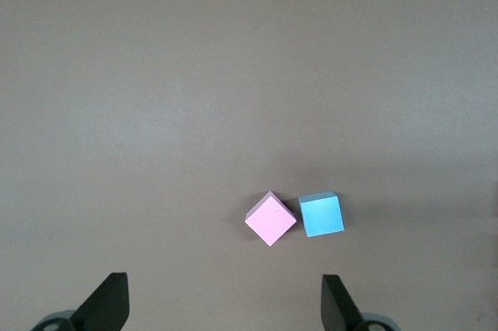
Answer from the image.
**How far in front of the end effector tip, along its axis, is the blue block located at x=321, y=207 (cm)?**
37.5 cm

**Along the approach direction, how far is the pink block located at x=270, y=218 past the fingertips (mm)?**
379 mm

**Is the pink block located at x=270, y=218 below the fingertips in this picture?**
no

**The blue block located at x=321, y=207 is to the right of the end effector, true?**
yes

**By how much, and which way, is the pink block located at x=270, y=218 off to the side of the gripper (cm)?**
right 5.1 cm

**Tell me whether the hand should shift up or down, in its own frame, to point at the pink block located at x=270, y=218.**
down

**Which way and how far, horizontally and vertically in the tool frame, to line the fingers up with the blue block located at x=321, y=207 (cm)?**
right 13.4 cm, down 3.4 cm

